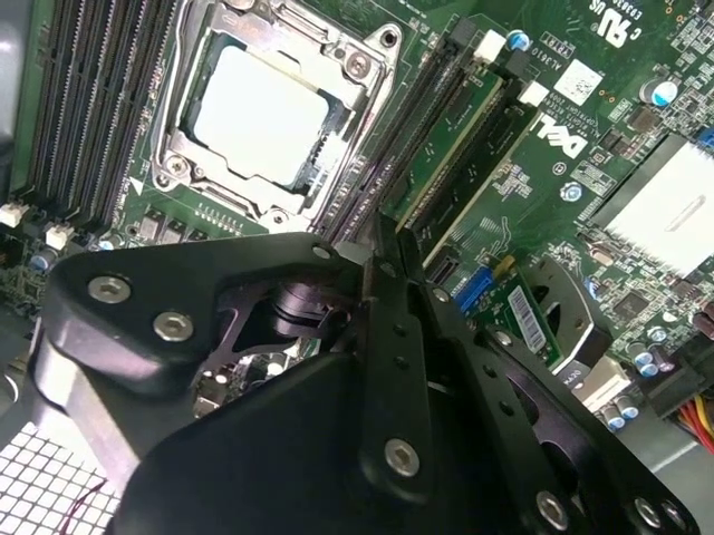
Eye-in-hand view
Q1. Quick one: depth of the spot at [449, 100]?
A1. 6.4 inches

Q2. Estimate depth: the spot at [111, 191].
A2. 7.6 inches

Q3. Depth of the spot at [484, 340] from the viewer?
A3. 4.6 inches

